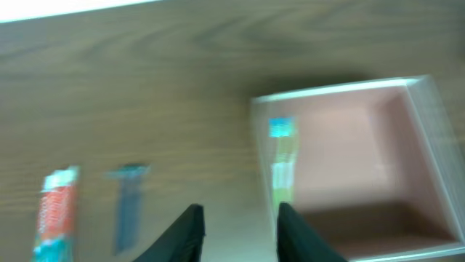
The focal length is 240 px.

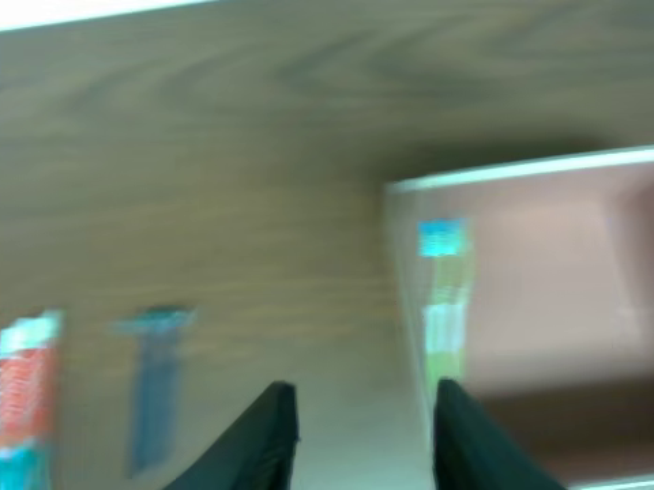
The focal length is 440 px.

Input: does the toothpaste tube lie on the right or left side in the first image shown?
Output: Left.
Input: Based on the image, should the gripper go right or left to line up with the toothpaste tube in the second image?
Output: Left.
